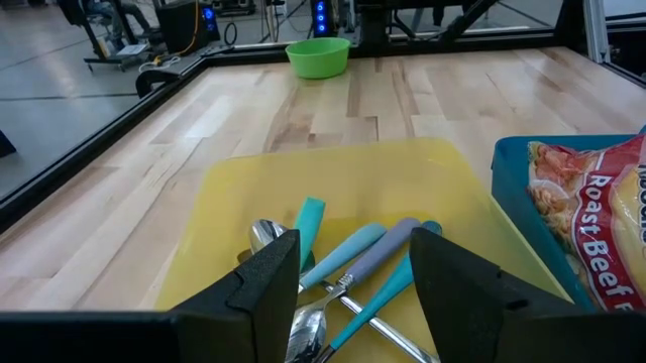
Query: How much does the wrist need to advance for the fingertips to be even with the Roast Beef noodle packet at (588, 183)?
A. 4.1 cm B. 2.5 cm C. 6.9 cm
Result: C
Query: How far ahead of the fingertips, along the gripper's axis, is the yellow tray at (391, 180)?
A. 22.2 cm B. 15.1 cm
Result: B
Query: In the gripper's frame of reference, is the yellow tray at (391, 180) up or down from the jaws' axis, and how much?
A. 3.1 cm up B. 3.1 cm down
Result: B
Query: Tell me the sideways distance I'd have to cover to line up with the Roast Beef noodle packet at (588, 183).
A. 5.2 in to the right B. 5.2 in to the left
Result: A
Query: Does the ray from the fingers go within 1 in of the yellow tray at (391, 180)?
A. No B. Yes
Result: A
